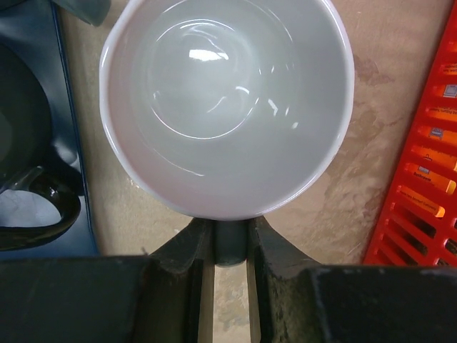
| Euclidean distance to the dark blue tray at 29,24 from fingertips | 0.14 metres |
| Euclidean distance to the dark grey mug at 26,132 from fingertips | 0.10 metres |
